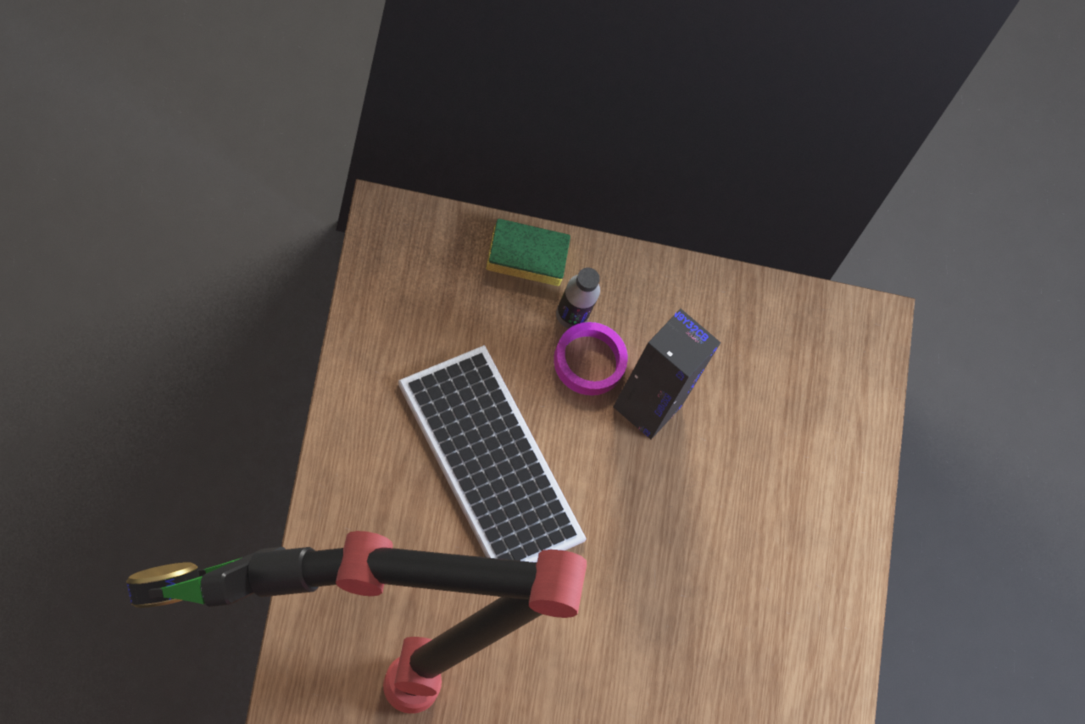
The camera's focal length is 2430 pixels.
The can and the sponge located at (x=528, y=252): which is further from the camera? sponge
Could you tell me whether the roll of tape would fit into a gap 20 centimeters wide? yes
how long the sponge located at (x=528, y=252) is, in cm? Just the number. 10
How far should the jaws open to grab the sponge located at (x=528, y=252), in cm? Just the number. 7
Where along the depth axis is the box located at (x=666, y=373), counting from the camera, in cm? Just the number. 311
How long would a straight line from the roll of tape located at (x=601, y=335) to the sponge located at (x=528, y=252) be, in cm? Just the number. 15
